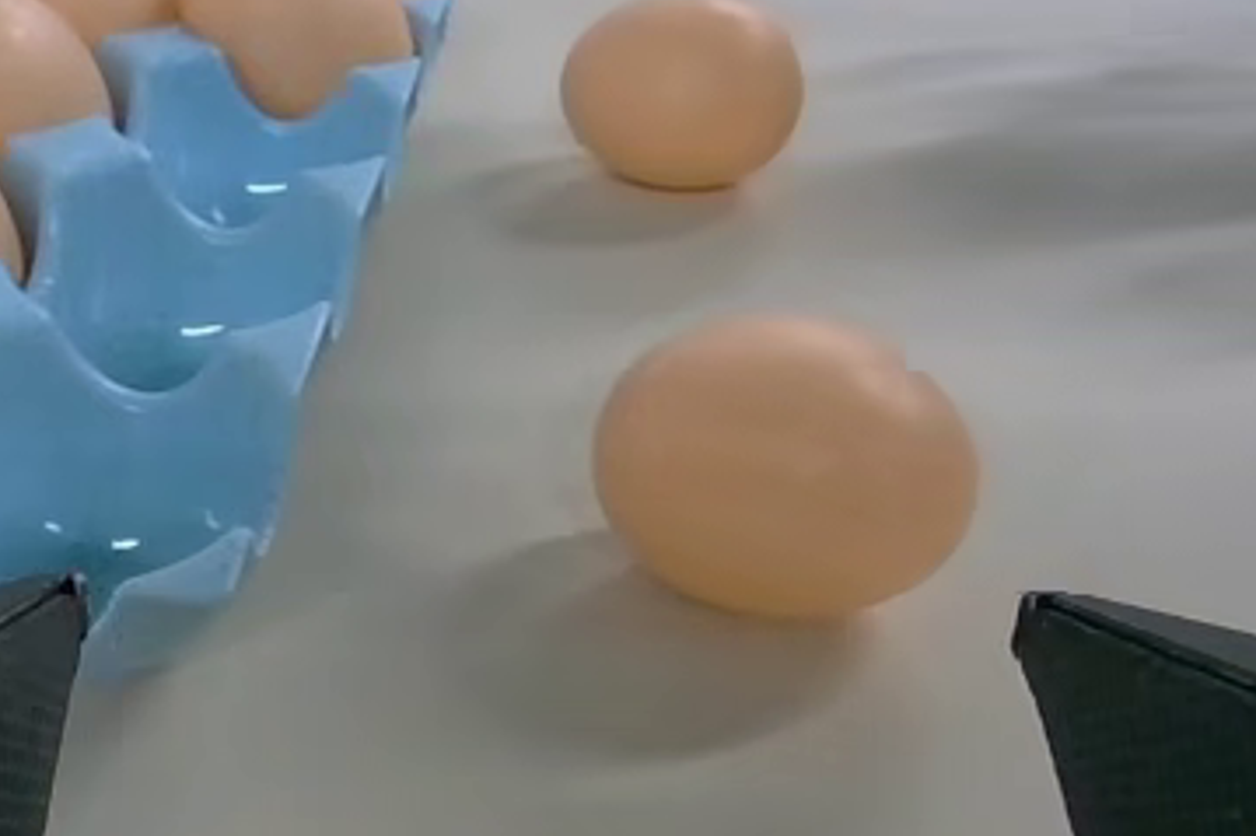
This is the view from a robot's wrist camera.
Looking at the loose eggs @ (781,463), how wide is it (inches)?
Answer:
1.9in.
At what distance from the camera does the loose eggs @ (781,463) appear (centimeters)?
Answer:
17.2cm.
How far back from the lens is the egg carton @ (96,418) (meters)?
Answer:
0.188m.
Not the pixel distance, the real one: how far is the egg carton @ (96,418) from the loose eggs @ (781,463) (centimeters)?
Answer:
9.1cm.
